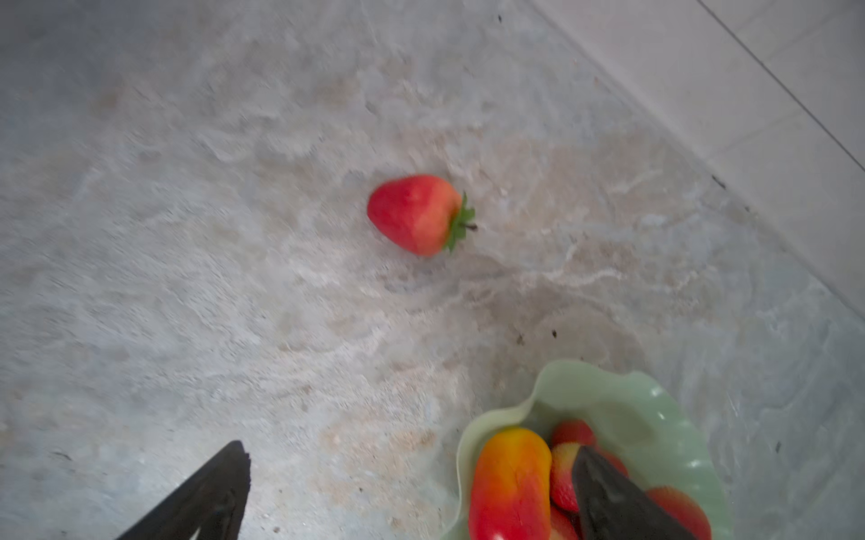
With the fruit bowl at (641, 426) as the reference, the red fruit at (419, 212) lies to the left in the picture.
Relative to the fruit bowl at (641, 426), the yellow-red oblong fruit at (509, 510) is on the left in the image.
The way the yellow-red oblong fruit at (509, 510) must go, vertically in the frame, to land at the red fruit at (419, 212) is up.
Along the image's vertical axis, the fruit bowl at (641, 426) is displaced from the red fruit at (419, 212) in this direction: down.
